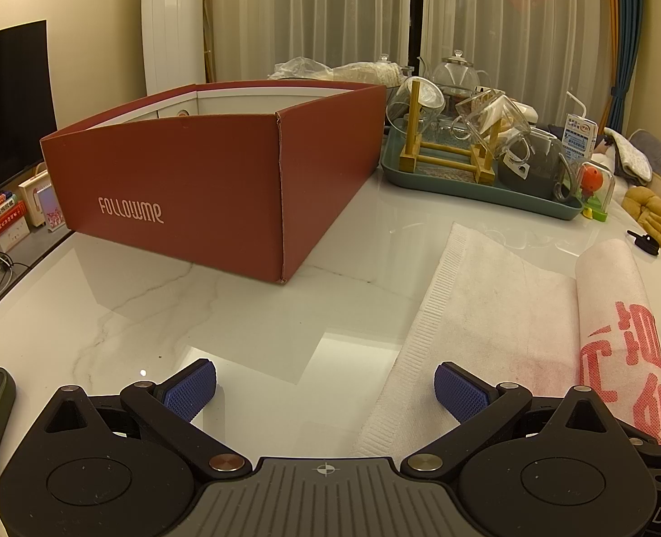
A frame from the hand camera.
Distance of the surface at (360,382) from the lens? Use a full sentence. The camera is separated from the surface at (360,382) by 16.1 centimeters.
Distance of the surface at (178,363) from the lens? Use a full sentence. The camera is separated from the surface at (178,363) by 16.4 centimeters.
Distance of the surface at (319,433) from the lens? Use a full sentence. The camera is separated from the surface at (319,433) by 13.7 centimeters.
Distance of the surface at (571,197) from the lens? Use a full sentence. The camera is separated from the surface at (571,197) by 34.4 centimeters.
Distance of the surface at (408,26) from the lens? Use a full sentence. The camera is separated from the surface at (408,26) by 162.6 centimeters.
